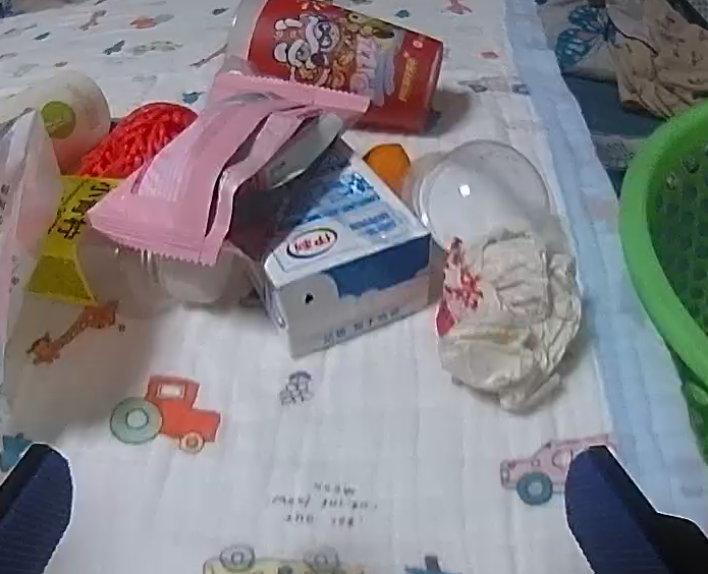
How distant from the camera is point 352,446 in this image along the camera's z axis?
0.725 ft

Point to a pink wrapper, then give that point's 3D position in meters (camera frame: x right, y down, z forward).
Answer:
[202,174], at (-0.054, -0.040, 0.218)

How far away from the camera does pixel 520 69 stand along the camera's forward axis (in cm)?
42.6

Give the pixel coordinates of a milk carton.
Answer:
(349, 255)

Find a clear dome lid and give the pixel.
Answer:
[482,194]

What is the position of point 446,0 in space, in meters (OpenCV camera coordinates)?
(0.089, -0.266, 0.540)

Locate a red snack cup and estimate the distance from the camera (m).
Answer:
(344, 52), 0.332 m

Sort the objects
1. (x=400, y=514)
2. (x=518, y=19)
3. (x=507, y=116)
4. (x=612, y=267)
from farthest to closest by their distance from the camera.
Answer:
(x=518, y=19)
(x=507, y=116)
(x=612, y=267)
(x=400, y=514)

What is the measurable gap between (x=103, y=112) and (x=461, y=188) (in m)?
0.23

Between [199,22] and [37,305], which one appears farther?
[199,22]

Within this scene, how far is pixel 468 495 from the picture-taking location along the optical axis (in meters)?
0.20

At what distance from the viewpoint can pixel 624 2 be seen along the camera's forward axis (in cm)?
101.6

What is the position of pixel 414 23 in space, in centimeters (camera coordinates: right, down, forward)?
(5.3, -22.2, 49.7)

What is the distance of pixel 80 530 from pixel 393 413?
0.403ft

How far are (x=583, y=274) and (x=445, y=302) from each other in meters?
0.08

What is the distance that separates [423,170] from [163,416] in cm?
15.3

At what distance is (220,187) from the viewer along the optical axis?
0.22 m

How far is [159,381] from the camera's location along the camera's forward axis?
0.805 feet

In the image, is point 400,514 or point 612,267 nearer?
point 400,514

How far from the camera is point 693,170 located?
33.3cm

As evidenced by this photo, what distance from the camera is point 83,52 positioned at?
20.36 inches
